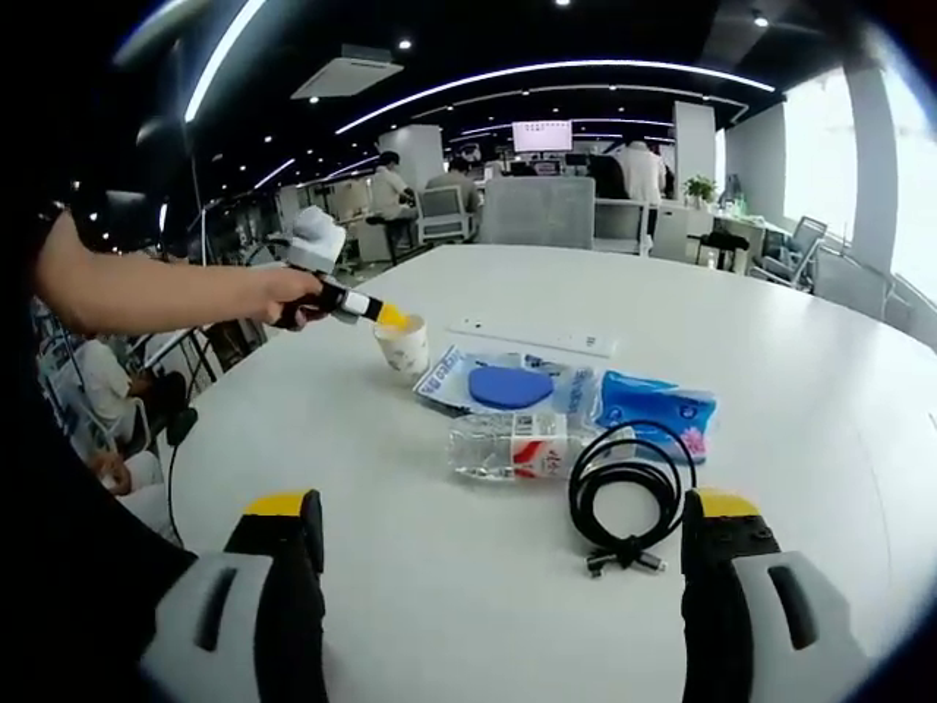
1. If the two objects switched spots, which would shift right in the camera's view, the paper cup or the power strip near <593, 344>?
the paper cup
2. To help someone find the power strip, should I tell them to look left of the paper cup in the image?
no
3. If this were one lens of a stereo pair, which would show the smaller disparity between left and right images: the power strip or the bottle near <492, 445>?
the power strip
